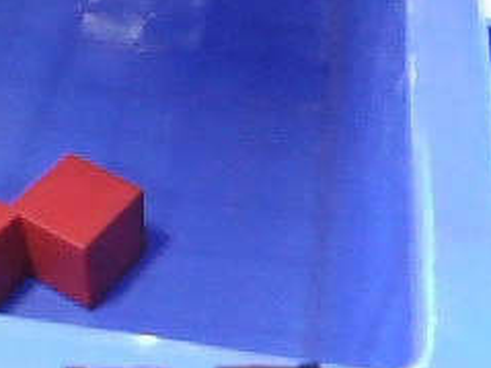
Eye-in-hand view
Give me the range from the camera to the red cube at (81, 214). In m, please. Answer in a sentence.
The depth of the red cube at (81, 214) is 0.363 metres.
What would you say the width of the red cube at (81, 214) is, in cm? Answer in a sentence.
In reality, the red cube at (81, 214) is 4.7 centimetres wide.
